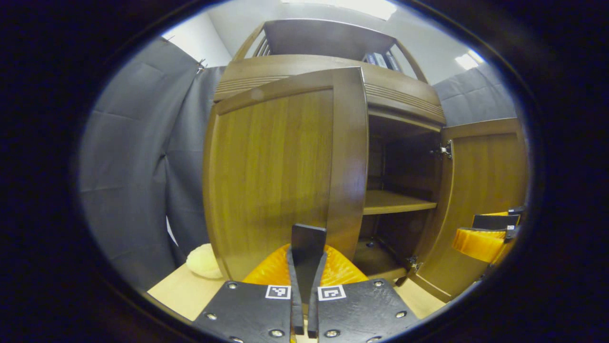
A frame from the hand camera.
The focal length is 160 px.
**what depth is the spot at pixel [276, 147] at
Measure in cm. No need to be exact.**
About 19 cm.

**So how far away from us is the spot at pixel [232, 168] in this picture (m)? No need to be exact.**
About 0.22 m.

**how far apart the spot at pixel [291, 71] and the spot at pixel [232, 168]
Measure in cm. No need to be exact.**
About 25 cm.

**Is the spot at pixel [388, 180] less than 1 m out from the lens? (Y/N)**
Y.

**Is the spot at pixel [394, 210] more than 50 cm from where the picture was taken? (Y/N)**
N.

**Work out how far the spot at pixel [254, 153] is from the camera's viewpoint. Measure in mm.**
About 200 mm.

